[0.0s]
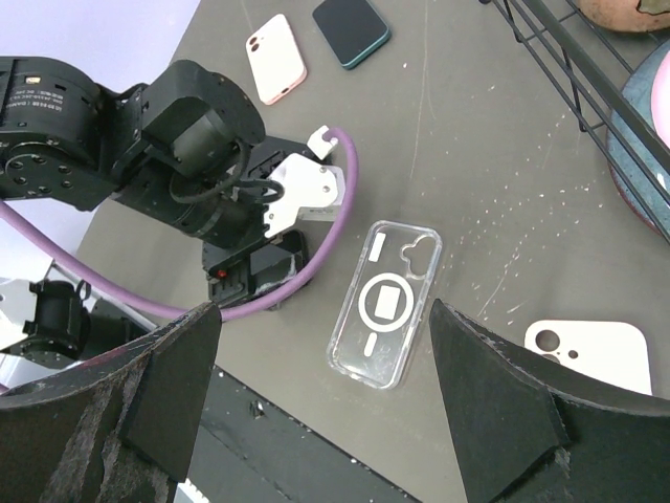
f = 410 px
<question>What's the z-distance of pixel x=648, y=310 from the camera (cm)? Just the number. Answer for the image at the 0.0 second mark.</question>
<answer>28.5</answer>
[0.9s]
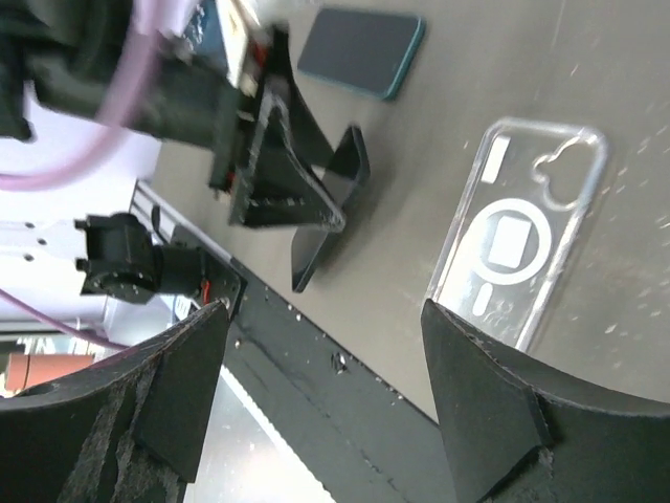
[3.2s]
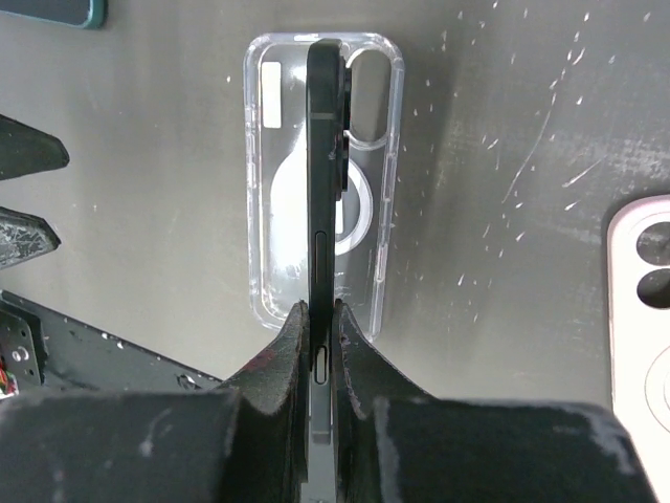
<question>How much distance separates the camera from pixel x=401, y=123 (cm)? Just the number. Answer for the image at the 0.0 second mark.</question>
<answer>44.7</answer>
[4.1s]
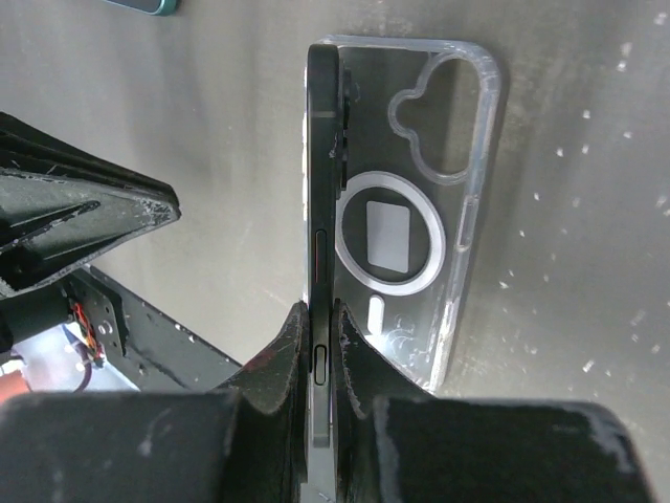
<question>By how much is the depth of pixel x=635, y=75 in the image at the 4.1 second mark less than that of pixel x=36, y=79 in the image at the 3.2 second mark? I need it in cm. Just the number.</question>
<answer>15.0</answer>
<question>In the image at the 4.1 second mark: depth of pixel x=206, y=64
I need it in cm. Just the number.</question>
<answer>20.1</answer>
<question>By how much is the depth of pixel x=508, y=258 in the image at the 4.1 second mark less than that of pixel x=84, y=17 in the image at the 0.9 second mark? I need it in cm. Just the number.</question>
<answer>4.4</answer>
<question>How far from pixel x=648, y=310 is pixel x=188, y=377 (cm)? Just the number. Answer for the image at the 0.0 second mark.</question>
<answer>31.2</answer>
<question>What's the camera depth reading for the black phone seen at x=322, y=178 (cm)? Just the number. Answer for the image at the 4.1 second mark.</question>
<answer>10.7</answer>
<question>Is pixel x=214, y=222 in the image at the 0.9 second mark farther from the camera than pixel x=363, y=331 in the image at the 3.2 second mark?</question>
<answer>Yes</answer>
